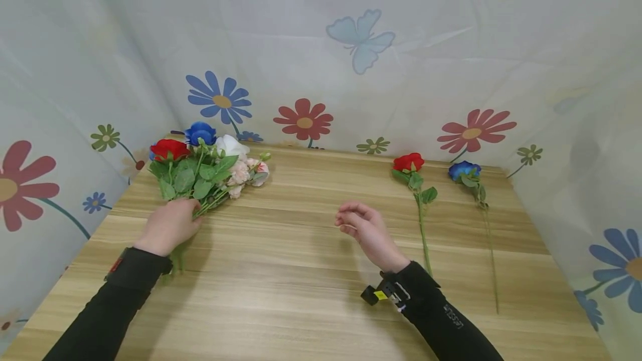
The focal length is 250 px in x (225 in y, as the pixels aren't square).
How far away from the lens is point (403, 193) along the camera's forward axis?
0.638 m

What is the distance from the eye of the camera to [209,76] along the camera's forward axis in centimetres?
54.9

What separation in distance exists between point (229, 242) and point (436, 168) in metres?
0.617

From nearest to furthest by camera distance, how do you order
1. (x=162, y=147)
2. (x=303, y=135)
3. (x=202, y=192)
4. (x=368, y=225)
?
1. (x=368, y=225)
2. (x=202, y=192)
3. (x=162, y=147)
4. (x=303, y=135)

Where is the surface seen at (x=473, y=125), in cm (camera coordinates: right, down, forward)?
(38.1, -14.6, 59.9)

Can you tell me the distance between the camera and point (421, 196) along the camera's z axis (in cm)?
63.1

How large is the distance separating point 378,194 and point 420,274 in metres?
0.294

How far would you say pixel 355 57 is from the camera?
1.586ft

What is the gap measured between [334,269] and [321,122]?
388mm

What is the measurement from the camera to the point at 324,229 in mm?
556

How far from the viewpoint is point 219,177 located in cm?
53.5

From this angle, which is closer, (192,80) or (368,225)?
(368,225)

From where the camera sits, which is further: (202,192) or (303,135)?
(303,135)

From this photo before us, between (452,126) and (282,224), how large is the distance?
49.3 cm

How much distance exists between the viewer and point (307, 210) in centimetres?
59.1

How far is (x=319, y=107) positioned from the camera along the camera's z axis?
23.31 inches

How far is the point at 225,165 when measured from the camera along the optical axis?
557 mm

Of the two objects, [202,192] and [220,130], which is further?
[220,130]

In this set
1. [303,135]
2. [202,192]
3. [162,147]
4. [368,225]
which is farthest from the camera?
[303,135]

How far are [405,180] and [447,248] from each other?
212 millimetres

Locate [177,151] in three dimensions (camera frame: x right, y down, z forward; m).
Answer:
(-0.333, -0.075, 0.589)

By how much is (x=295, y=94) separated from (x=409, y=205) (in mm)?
406

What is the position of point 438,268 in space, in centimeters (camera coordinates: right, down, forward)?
(25.4, 20.6, 51.4)
